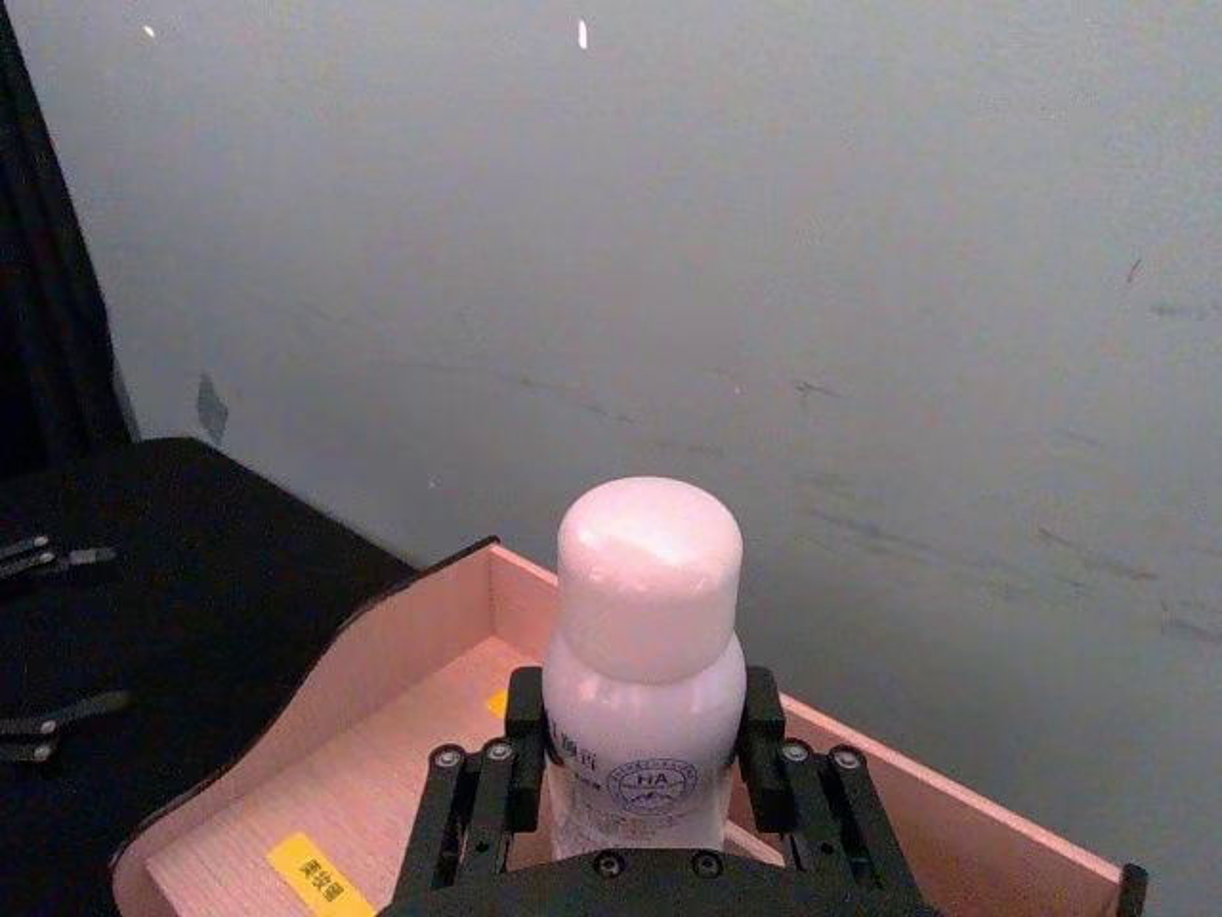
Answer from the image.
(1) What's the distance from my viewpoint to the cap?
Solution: Around 12.7 centimeters.
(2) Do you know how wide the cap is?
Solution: Around 3.1 centimeters.
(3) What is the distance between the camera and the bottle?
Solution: Around 13.0 centimeters.
